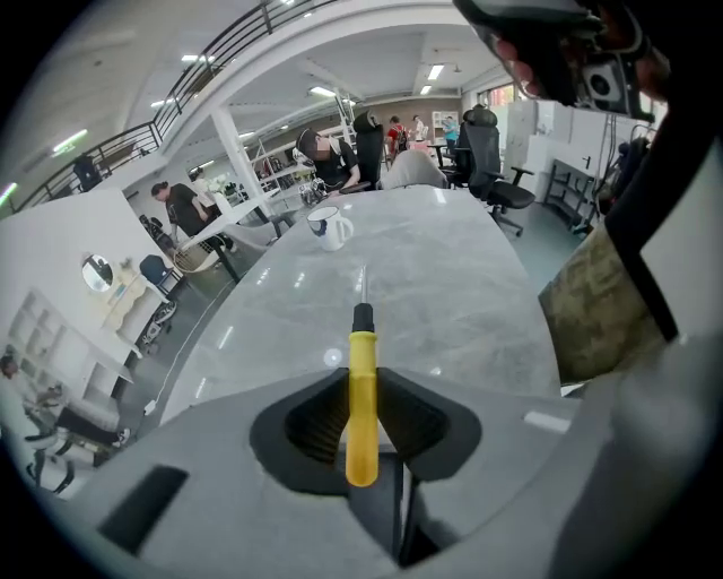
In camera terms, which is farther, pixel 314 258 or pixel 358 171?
pixel 358 171

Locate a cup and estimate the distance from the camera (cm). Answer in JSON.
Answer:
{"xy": [328, 227], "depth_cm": 37.0}

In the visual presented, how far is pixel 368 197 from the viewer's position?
649 millimetres

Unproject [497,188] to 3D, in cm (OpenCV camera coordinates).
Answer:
(126.9, -90.2, 120.7)

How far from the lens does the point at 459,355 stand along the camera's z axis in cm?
20.4

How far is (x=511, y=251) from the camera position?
0.308 metres

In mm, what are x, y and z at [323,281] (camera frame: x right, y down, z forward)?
(-81, -9, 357)

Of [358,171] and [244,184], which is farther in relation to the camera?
[244,184]

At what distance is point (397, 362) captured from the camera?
0.217 meters

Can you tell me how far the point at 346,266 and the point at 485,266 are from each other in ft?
0.962

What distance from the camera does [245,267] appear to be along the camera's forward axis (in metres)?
2.080

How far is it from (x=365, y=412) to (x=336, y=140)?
163.8 cm

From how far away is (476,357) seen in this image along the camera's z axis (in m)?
0.195

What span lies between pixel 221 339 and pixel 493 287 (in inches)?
21.69

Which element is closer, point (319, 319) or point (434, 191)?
point (319, 319)

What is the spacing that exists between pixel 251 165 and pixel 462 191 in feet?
11.989

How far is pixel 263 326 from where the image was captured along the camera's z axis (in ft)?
0.996

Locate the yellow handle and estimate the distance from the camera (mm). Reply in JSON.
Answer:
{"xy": [363, 396], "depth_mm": 95}

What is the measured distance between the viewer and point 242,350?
274mm
